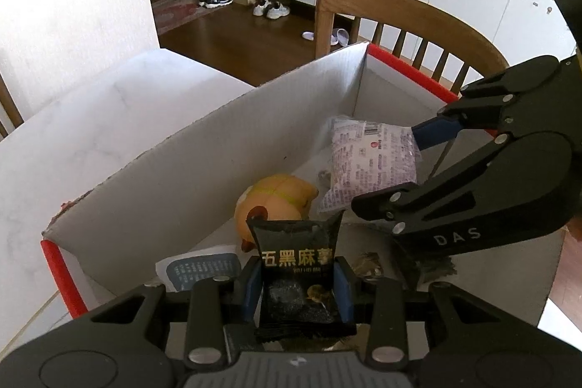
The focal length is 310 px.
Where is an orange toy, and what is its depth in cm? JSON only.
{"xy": [282, 196], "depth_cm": 20.1}
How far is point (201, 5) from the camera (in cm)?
207.9
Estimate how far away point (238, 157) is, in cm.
20.5
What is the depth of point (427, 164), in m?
0.246
